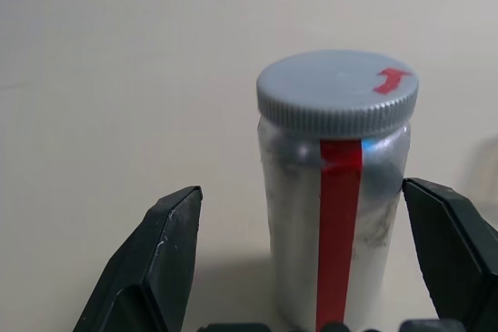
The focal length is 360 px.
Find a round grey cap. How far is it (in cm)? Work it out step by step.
Pixel: (335, 94)
Opposite edges: (257, 94), (416, 94)
Apparent size = 416 - 257 = 159 px
Actual size: about 4.5 cm
Distance from the camera = focal length * actual size / apparent size = 360 * 4.5 / 159 = 10.2 cm
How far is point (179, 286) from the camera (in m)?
0.099
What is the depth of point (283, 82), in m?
0.102
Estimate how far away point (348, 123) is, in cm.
9.5
